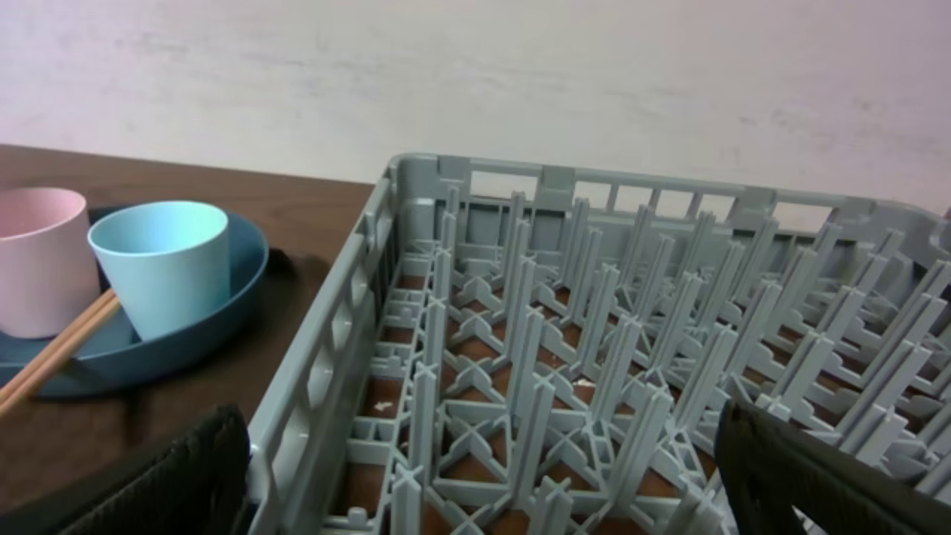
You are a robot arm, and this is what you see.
Should the camera pan right to bring the pink cup near <48, 260> to the centre of the shot? Answer in JSON. Answer: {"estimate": "no"}
Which side should I shove the blue plate near <121, 361> from, right or left, so it slides out of the frame across the more distant side edge? Answer in JSON. Answer: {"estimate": "left"}
To centre the pink cup near <48, 260> in the frame, would a left or right pan of the camera help? Answer in JSON. Answer: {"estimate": "left"}
